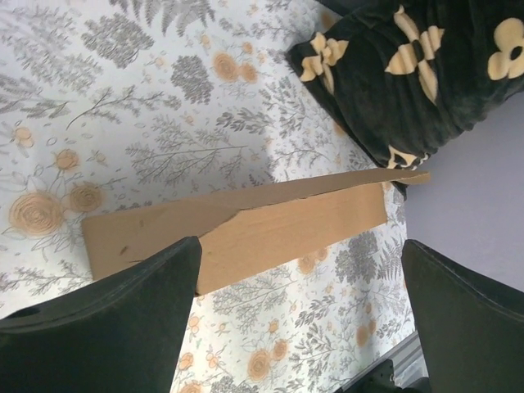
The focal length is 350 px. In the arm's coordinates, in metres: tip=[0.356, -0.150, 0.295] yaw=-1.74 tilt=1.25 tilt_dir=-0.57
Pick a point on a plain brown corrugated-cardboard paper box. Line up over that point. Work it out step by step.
Plain brown corrugated-cardboard paper box: pixel (225, 217)
Where the gripper would land: (77, 255)
Offset right in the picture ≈ -0.005 m, ignoring height (the point only appears right of the landing spot because of the viewpoint)
Offset up in the picture ≈ 0.015 m
Picture right, in the arm's axes = (cos(yaw), sin(yaw)) = (cos(-1.74), sin(-1.74)) = (-0.168, -0.986)
Picture up, in the arm's axes = (-sin(yaw), cos(yaw)) = (0.986, -0.168)
Move = offset right · picture right + offset up · picture up = -0.005 · (-0.168, -0.986) + 0.015 · (0.986, -0.168) = (0.016, 0.002) m
Target = tip + move = (0.356, -0.150) + (0.016, 0.002) = (0.372, -0.148) m
Length of the move = √(0.016² + 0.002²) = 0.016 m
Lined up already (within 0.02 m)? 0.016 < 0.02, so yes
